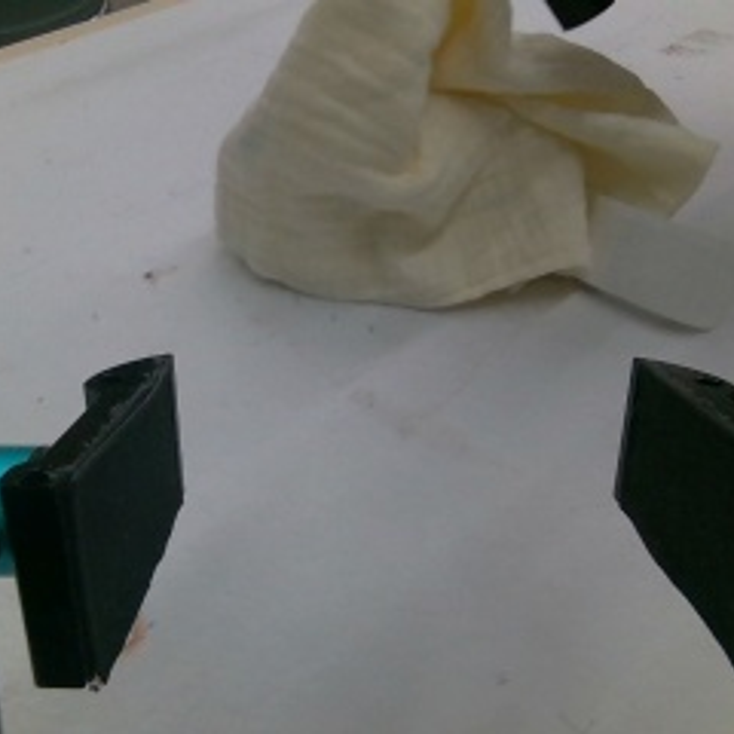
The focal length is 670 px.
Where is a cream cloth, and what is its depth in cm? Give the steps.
Location: (438, 136)
Endpoints: (221, 154), (711, 154)
Size in the image = 711 - 221 = 490 px
Actual size: about 16.7 cm
Depth = focal length * actual size / size in the image = 670 * 16.7 / 490 = 22.8 cm
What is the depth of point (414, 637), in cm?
15.8
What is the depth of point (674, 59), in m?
0.378
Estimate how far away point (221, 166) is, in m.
0.238
